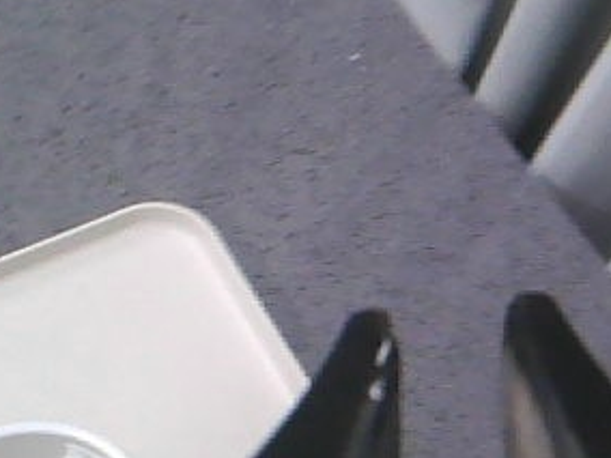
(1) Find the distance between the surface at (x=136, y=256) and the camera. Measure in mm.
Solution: Roughly 568 millimeters.
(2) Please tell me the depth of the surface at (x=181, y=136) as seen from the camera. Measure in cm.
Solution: The depth is 61.8 centimeters.
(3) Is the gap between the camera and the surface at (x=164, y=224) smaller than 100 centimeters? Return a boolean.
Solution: true
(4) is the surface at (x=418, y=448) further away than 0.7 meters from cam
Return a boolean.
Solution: false
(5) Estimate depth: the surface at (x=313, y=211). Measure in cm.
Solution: Looks like 60.6 centimeters.
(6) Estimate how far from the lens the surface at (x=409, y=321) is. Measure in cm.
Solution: That's 58.2 centimeters.
